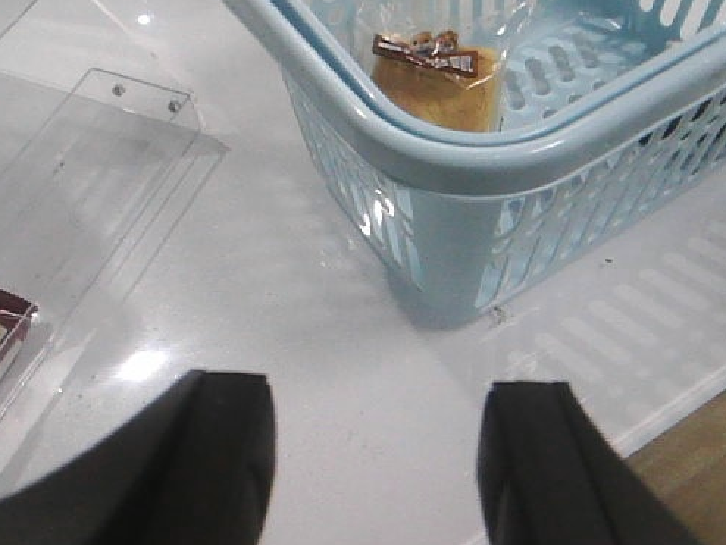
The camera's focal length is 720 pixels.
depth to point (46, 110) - 0.529 m
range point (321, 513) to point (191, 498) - 0.291 m
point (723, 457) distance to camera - 1.111 m
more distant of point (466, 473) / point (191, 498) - Point (466, 473)
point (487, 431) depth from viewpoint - 0.109 m
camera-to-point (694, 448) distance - 1.121 m
